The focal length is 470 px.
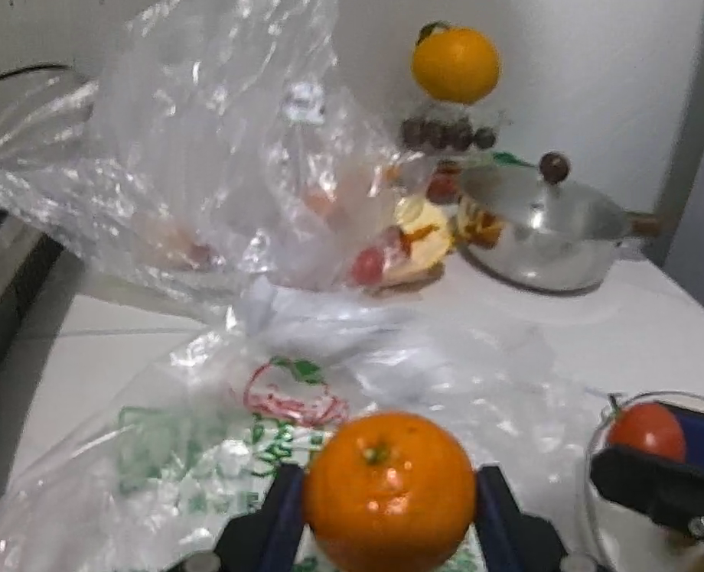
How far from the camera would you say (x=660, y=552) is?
0.175 m

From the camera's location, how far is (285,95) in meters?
0.301

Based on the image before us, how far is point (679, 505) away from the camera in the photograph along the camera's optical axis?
85mm

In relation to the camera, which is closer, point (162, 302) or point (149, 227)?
point (149, 227)

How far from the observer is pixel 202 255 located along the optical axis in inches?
12.19

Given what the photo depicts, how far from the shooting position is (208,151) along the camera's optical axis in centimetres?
27.4

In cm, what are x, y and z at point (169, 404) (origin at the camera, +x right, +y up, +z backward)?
(-9.6, -5.8, -22.5)

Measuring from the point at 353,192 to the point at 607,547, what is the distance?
0.277m

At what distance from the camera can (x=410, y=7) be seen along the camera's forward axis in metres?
0.518

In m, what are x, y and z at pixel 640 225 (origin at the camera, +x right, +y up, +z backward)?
(0.290, 0.072, -0.413)

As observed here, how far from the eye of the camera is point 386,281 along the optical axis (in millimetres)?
354

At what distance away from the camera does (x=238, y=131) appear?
0.926 feet

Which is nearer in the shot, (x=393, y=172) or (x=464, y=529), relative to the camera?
(x=464, y=529)

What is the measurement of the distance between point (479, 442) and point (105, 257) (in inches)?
11.18

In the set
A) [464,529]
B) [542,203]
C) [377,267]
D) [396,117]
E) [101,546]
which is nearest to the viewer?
[464,529]

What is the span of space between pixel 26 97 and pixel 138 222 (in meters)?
0.204

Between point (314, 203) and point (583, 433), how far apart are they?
22.4 centimetres

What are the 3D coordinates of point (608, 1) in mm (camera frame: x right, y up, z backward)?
(379, 466, -554)

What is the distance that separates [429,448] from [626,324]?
335 mm

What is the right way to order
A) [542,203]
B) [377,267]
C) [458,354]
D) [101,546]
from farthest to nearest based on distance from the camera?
[542,203] → [377,267] → [458,354] → [101,546]

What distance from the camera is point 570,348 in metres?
0.326

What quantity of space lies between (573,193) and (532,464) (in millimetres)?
309
